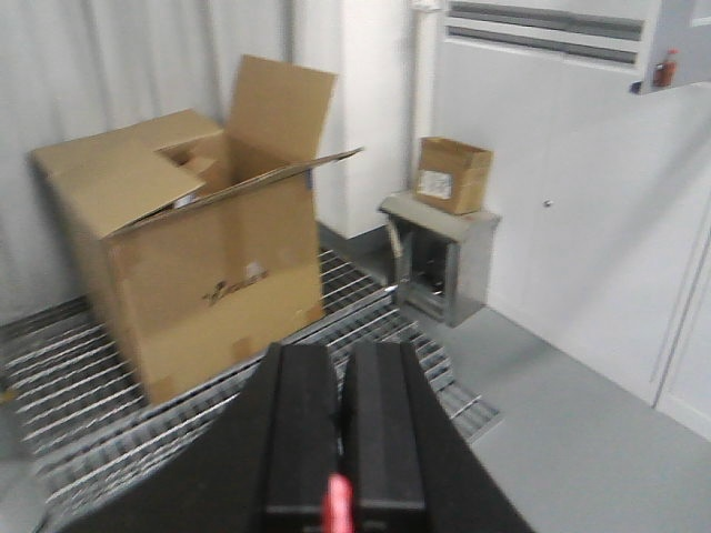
Prompt: Guess how far point <183, 184> is from the lens. Report lengths in cm.
Response: About 111 cm.

Prompt: Along the viewing direction, how far away is point <536, 320> in cm?
Response: About 172 cm.

Prompt: Of the two, point <91, 168> and point <476, 222>, which is closest to the camera?
Response: Point <91, 168>.

Prompt: Estimate how far point <476, 222> lies from point <18, 219> in the physical scene. Report lengths in cm.
Response: About 130 cm.

Prompt: How far away does point <18, 219> sit from the point where this was shot in cm?
Response: About 154 cm.

Prompt: Find the distance between point <16, 282> and the camera. Report lengths in cm.
Response: About 161 cm.

